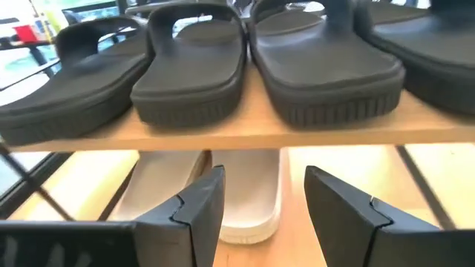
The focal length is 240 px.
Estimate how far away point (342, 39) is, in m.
0.186
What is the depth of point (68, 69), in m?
0.211
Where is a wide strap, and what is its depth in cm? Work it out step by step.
Position in the image: (78, 38)
Edge pixels: (57, 51), (132, 17)
Span in pixels = √((132 - 57)² + (51 - 17)²) = 82 px
Actual span ≈ 7.8 cm
Distance = focal length × actual span / span in pixels = 240 × 7.8 / 82 = 22.8 cm
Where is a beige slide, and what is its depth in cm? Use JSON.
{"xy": [253, 195], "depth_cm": 26.0}
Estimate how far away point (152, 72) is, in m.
0.190
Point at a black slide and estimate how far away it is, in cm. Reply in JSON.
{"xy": [187, 91], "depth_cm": 15.9}
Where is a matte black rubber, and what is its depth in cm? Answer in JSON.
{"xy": [315, 103], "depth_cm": 13.4}
